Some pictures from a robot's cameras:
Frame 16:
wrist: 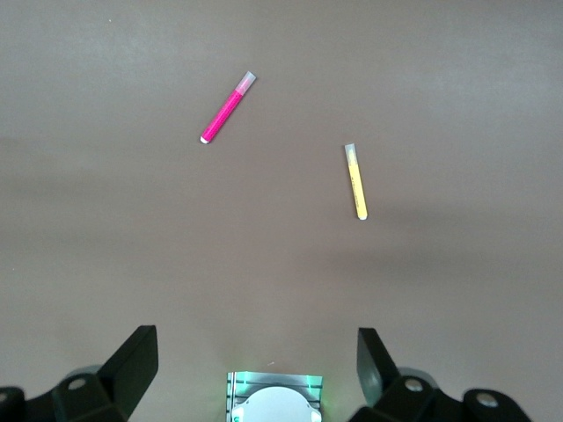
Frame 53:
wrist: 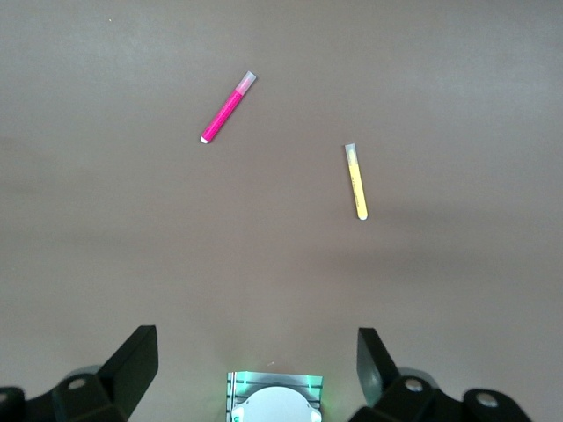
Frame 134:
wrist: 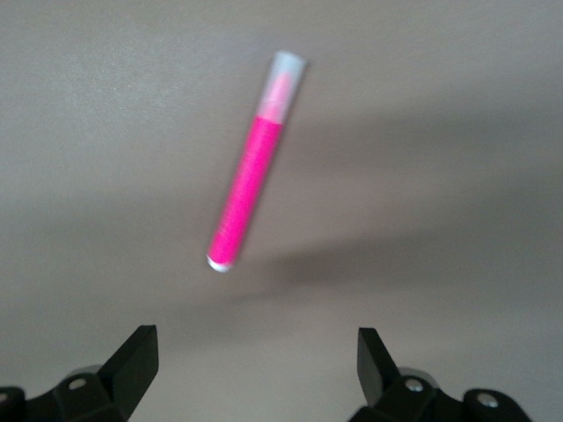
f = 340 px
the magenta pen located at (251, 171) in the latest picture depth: 8 inches.
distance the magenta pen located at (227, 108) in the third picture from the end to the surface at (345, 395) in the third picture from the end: 24 inches.
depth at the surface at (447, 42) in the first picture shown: 21 inches.
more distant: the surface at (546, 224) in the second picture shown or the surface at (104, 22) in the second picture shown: The surface at (546, 224) in the second picture shown.
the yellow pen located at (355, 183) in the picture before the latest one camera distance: 23 inches.
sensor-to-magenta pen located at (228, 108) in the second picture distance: 21 inches.
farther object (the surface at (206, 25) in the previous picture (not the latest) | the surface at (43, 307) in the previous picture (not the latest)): The surface at (43, 307) in the previous picture (not the latest).
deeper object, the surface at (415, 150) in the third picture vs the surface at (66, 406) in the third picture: The surface at (415, 150) in the third picture.
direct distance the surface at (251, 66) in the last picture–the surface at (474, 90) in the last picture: 5 inches.
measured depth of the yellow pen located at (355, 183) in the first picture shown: 23 inches.
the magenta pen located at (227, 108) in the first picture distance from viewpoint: 21 inches.
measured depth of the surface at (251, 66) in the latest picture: 8 inches.
